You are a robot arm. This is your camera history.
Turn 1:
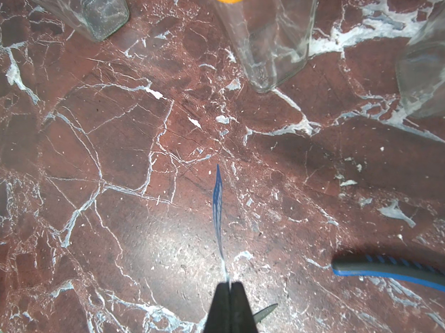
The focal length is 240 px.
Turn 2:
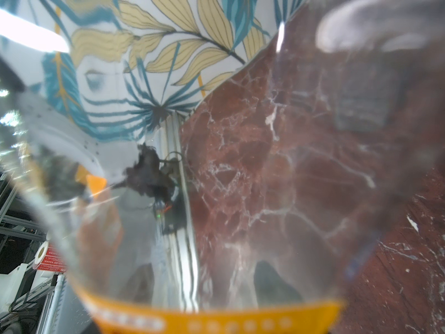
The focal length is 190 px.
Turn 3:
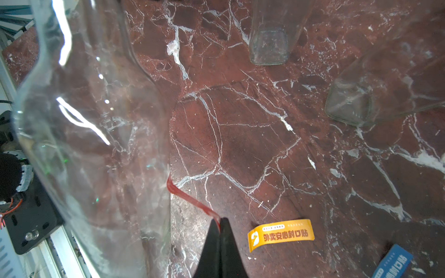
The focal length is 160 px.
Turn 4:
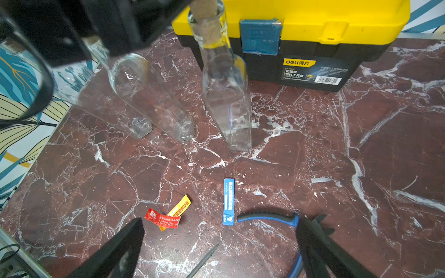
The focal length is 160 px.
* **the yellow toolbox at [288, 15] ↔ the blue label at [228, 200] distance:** 31 centimetres
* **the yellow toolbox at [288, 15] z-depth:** 23 centimetres
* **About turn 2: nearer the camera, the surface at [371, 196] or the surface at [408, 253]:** the surface at [408, 253]
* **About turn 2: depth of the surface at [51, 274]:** 59 centimetres
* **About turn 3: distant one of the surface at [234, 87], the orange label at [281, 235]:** the surface at [234, 87]
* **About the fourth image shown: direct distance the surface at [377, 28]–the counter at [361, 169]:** 21 centimetres
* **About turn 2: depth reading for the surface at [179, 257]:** 37 centimetres
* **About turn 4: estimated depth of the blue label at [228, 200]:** 31 centimetres
